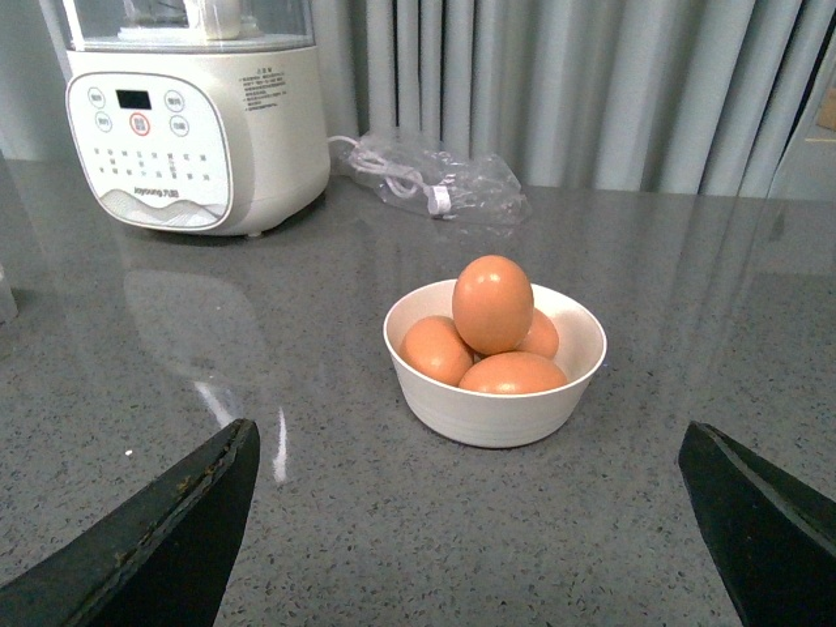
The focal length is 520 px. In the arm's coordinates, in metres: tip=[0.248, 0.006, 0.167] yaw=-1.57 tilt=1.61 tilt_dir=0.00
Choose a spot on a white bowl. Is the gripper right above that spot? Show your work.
White bowl: at (497, 418)
Going straight down, the gripper lands: below the picture
Offset right in the picture ≈ 0.025 m
Offset up in the picture ≈ 0.114 m
Picture right, in the arm's axes = (cos(yaw), sin(yaw)) = (cos(-1.57), sin(-1.57)) = (0.001, -1.000)
Picture up, in the arm's axes = (-sin(yaw), cos(yaw)) = (1.000, 0.001)
Move = offset right × picture right + offset up × picture up = 0.025 × (0.001, -1.000) + 0.114 × (1.000, 0.001) = (0.114, -0.025) m
Goal = tip + move = (0.248, 0.006) + (0.114, -0.025) = (0.362, -0.019) m
Distance to move = √(0.114² + (-0.025)²) = 0.117 m
Lined up (within 0.02 m)? 0.117 ≥ 0.02, so no
